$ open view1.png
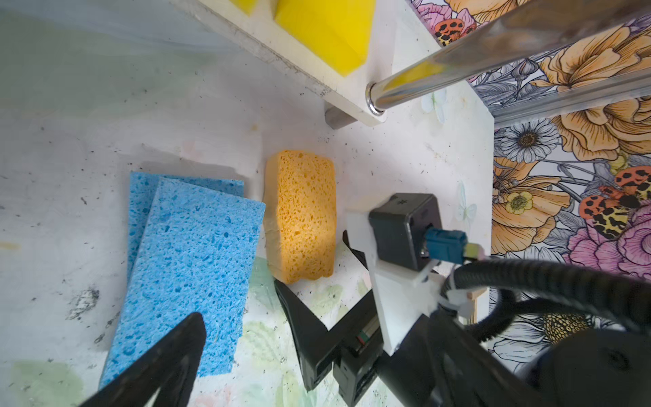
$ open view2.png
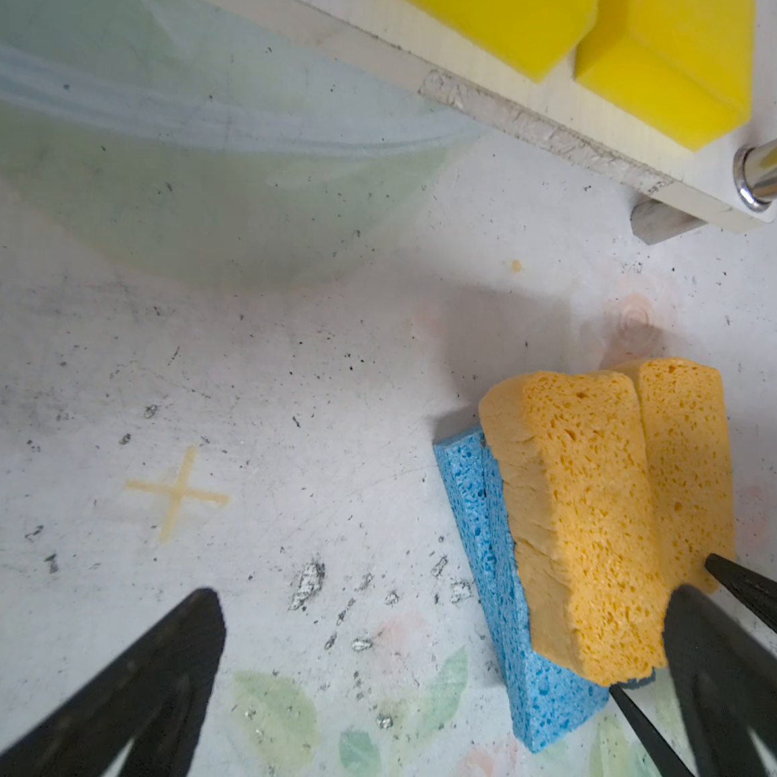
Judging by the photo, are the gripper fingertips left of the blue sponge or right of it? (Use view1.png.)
right

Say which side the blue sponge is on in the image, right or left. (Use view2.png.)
right

